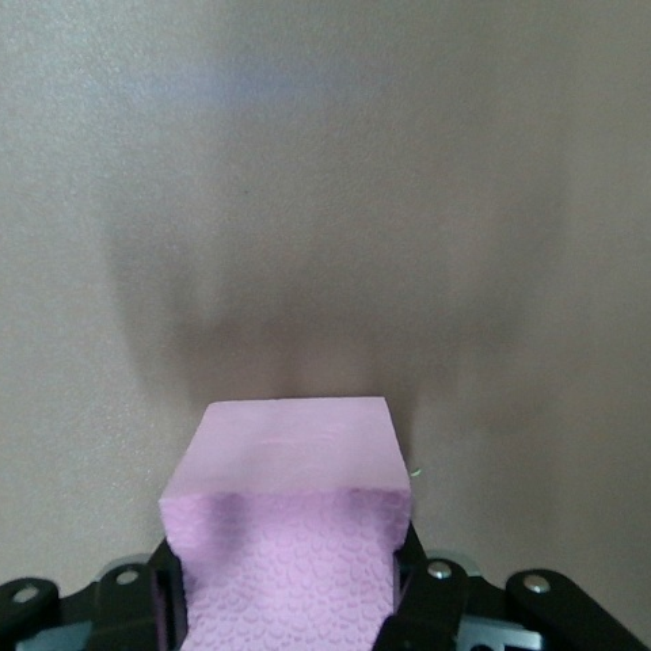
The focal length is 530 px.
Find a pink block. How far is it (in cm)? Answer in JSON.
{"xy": [284, 502], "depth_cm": 11.8}
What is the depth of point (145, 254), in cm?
16.4
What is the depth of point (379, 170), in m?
0.168
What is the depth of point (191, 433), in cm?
18.1
